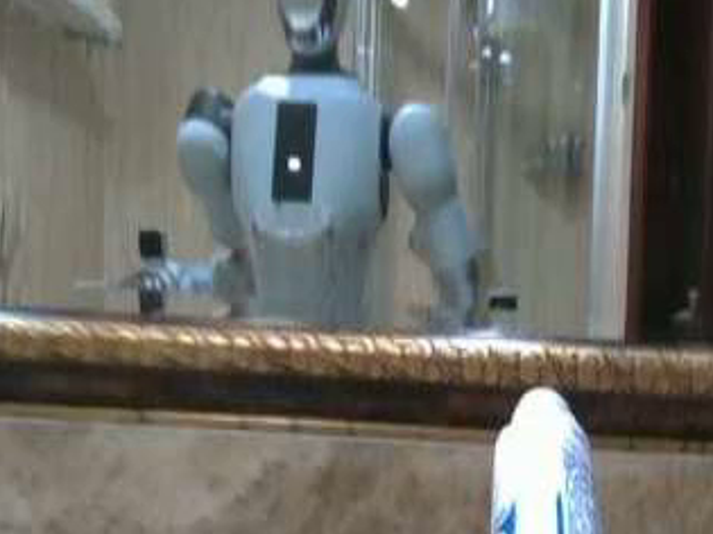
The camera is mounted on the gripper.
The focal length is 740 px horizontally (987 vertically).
How far from the camera would you say the spot at <573, 26> is? -> About 2.31 m.
How far from the camera would you say the spot at <182, 41> is? -> About 3.20 m.
How far from the camera would you say the spot at <155, 188> is? -> About 3.18 m.
How far from the camera would you say the spot at <105, 5> is? -> About 2.84 m.
How far from the camera would you say the spot at <12, 503> is? -> About 0.56 m.
